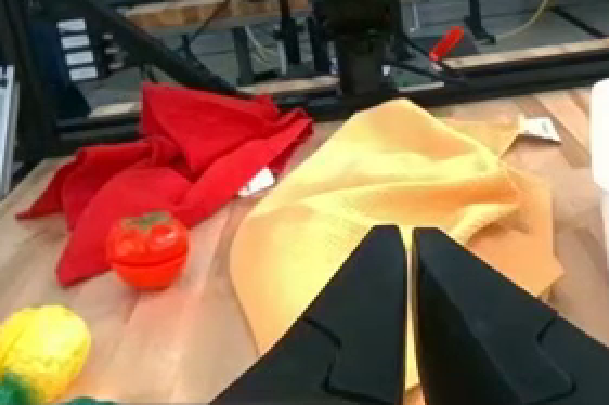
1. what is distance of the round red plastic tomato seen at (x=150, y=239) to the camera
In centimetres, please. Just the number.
46.5
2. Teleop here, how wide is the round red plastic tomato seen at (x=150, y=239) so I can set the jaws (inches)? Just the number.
2.0
